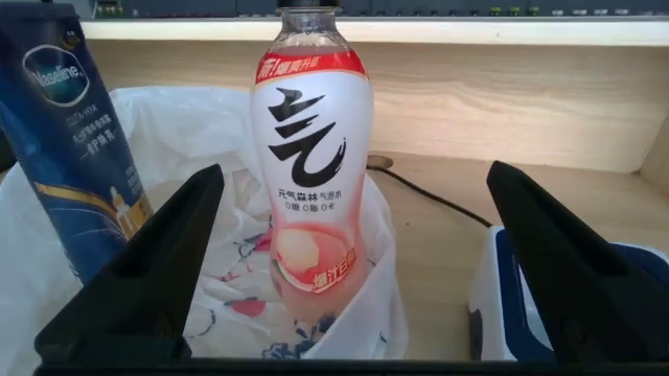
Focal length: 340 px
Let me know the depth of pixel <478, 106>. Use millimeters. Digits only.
427

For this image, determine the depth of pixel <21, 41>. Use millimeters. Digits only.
153

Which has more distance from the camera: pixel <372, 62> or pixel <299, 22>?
pixel <372, 62>

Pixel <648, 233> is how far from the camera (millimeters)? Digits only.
347

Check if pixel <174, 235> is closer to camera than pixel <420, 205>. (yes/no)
yes

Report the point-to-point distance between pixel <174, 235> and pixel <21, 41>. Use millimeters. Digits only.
148

